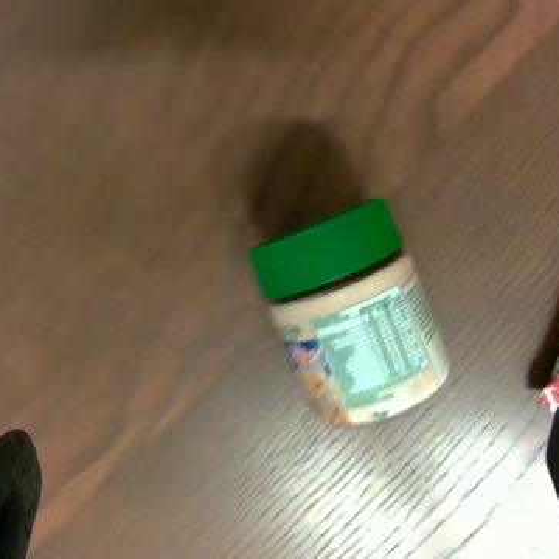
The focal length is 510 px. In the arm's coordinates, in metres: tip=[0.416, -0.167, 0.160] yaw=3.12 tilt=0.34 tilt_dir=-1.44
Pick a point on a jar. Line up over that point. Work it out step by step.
Jar: pixel (337, 280)
Going straight down, the gripper lands at: (295, 338)
Gap right in the image ≈ 0.015 m
Gap up in the image ≈ 0.024 m
Image right, in the arm's axes = (cos(yaw), sin(yaw)) = (cos(3.12), sin(3.12)) = (-1.000, 0.022)
Image up, in the arm's axes = (-sin(yaw), cos(yaw)) = (-0.022, -1.000)
Move = gap right * image right + gap up * image up = 0.015 * (-1.000, 0.022) + 0.024 * (-0.022, -1.000) = (-0.016, -0.024) m
Goal = tip + move = (0.416, -0.167) + (-0.016, -0.024) = (0.400, -0.191) m
Distance to move = sqrt((-0.016)^2 + (-0.024)^2) = 0.029 m
Lined up to begin with (within 0.02 m)? 0.029 >= 0.02, so no
